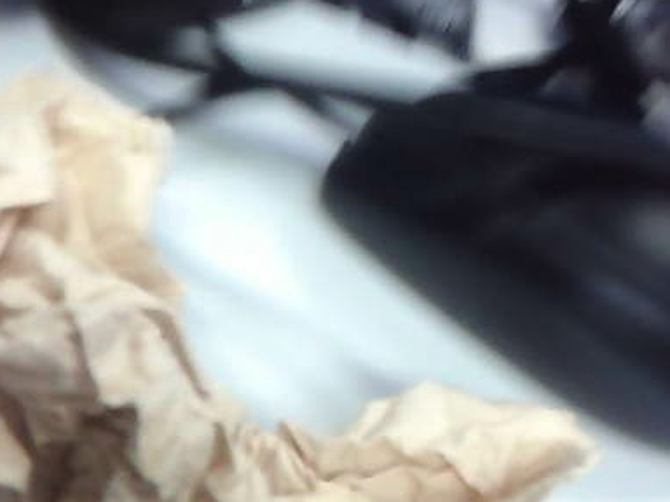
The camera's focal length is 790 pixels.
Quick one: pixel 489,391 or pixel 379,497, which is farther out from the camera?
pixel 489,391

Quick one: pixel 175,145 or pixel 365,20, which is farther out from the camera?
pixel 365,20

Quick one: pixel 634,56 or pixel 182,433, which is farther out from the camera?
pixel 634,56

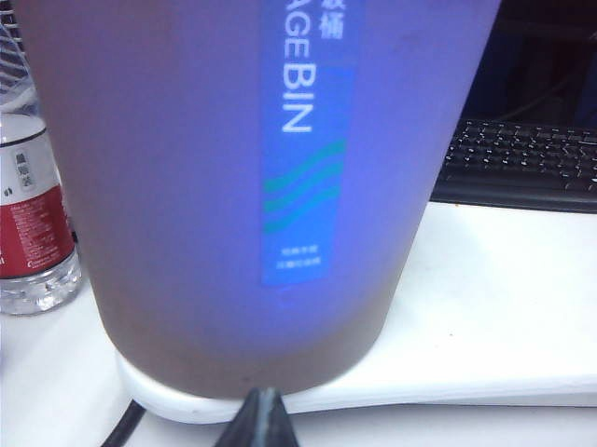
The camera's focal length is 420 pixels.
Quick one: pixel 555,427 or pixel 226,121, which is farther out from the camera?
pixel 555,427

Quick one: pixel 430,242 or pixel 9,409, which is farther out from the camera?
pixel 430,242

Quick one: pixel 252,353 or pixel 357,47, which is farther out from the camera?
pixel 252,353

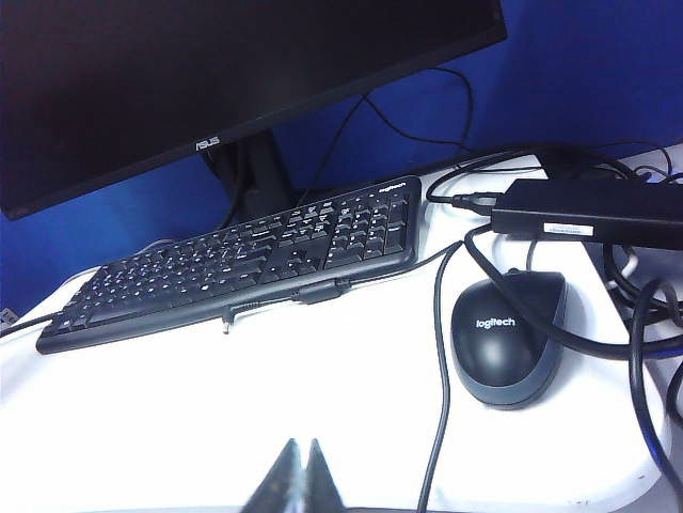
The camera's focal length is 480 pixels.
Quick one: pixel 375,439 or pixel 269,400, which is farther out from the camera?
pixel 269,400

